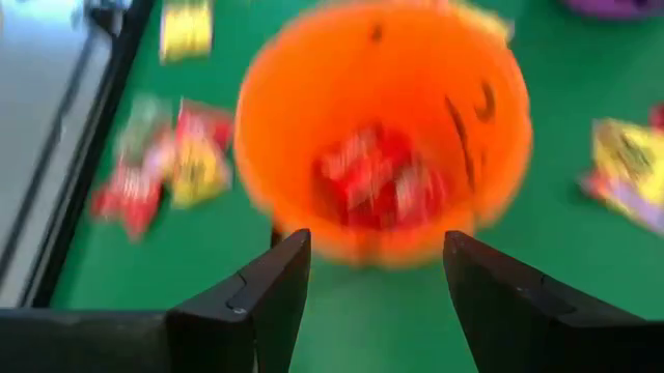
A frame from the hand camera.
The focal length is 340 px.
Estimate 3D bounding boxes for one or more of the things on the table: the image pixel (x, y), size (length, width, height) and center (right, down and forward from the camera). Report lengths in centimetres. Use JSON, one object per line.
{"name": "yellow candy wrapper", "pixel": [201, 172], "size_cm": [7.0, 5.5, 2.5], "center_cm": [-13.5, -1.3, 35.1]}

